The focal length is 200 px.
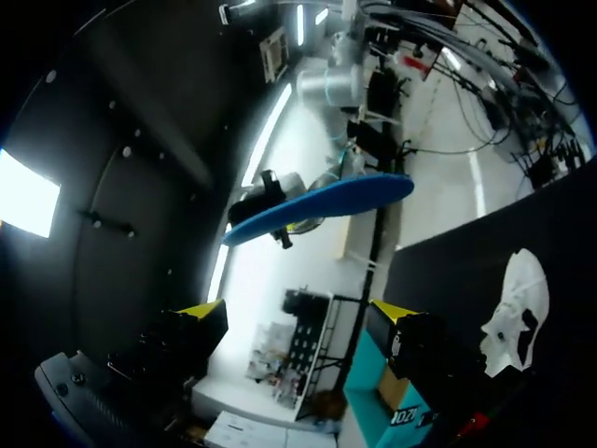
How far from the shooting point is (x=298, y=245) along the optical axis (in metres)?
3.19

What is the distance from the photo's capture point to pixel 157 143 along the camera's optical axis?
1.56 m

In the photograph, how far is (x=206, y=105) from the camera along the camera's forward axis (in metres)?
2.47

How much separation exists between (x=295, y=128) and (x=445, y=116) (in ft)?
9.61

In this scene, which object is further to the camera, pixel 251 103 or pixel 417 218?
pixel 251 103

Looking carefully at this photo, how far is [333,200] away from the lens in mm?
217

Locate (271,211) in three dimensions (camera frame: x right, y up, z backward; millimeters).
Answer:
(-30, 20, -221)

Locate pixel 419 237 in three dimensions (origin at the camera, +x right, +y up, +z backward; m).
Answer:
(1.376, -0.096, -1.951)

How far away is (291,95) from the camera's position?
3.93 meters

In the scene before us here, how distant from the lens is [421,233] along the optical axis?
1.92 metres

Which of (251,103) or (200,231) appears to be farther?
(251,103)

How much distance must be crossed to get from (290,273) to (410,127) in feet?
10.18

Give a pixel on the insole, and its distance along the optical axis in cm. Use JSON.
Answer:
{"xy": [322, 208], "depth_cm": 22.8}

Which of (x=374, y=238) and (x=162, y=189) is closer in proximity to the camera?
(x=162, y=189)

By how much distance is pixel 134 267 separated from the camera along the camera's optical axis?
6.176 ft

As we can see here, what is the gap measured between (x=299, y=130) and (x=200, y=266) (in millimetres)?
3211

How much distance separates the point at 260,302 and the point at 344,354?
67.14 inches

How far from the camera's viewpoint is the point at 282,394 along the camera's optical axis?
2.50 m
